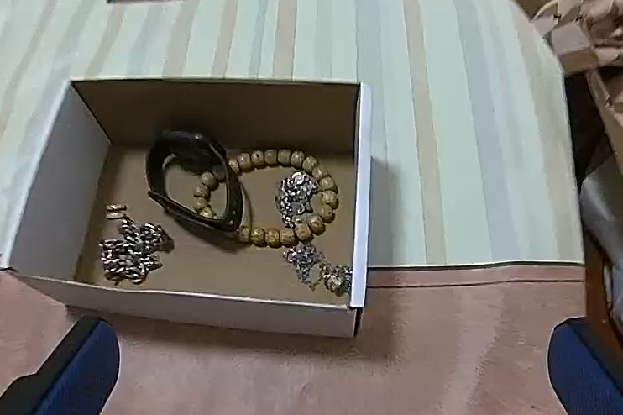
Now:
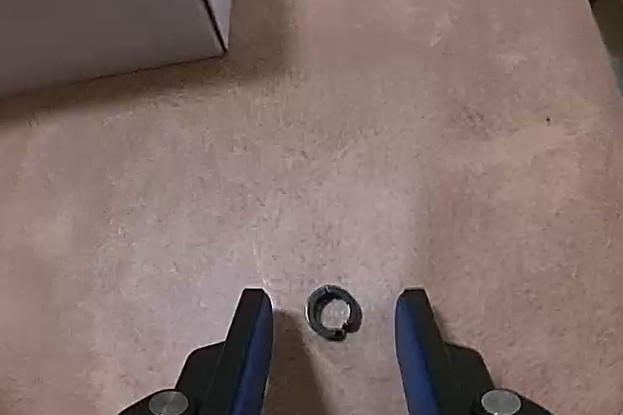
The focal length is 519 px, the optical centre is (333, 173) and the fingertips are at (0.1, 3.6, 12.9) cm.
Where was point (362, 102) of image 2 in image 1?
[435, 386]
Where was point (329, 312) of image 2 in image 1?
out of view
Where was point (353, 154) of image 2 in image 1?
out of view
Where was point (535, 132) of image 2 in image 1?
[525, 414]
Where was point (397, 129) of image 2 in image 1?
[452, 406]
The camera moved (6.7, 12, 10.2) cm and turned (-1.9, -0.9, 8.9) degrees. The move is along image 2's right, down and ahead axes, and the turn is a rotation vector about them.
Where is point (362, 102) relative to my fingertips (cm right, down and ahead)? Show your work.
In image 1: (435, 386)
Lens distortion: too large to triangulate
Depth ≈ 16.1 cm
Right of the camera = (x − centre x) × depth ÷ focal length = (362 − 333) × 16.1 ÷ 519 = 0.9 cm
Down from the camera = (y − centre y) × depth ÷ focal length = (102 − 173) × 16.1 ÷ 519 = -2.2 cm
Offset = (right, down, depth) − fingertips = (0.9, -2.2, 16.1) − (0.1, 3.6, 12.9) = (0.8, -5.8, 3.2) cm
Between the fingers? no
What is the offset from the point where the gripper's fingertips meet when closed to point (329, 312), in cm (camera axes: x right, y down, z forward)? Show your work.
In image 1: out of view, so can't triangulate
Depth ≈ 13.3 cm
Right of the camera = (x − centre x) × depth ÷ focal length = (329 − 333) × 13.3 ÷ 519 = -0.1 cm
Down from the camera = (y − centre y) × depth ÷ focal length = (312 − 173) × 13.3 ÷ 519 = 3.6 cm
Offset = (right, down, depth) − fingertips = (-0.1, 3.6, 13.3) − (0.1, 3.6, 12.9) = (-0.2, 0.0, 0.4) cm
Between the fingers? yes
